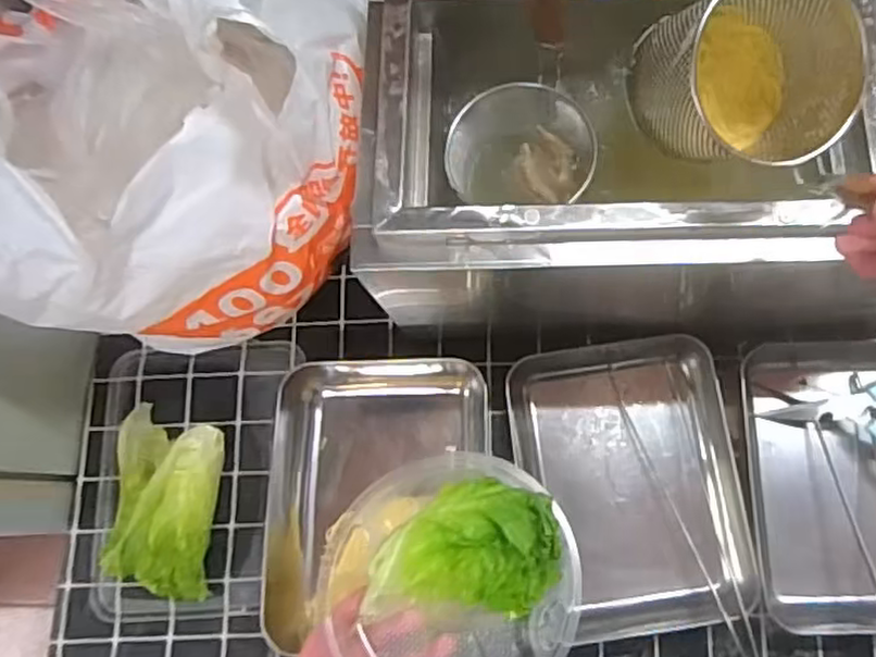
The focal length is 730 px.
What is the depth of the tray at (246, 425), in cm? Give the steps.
Opposite edges: (204, 354), (175, 620)
Actual size ≈ 25.1 cm
Size in the image = √((204 − 175)² + (620 − 354)²) = 268 px
Distance = focal length × actual size ÷ size in the image = 730 × 25.1 ÷ 268 = 68.4 cm
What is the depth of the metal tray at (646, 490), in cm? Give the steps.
Opposite edges: (601, 345), (662, 633)
Actual size ≈ 27.4 cm
Size in the image = √((662 − 601)² + (633 − 345)²) = 294 px
Distance = focal length × actual size ÷ size in the image = 730 × 27.4 ÷ 294 = 68.0 cm
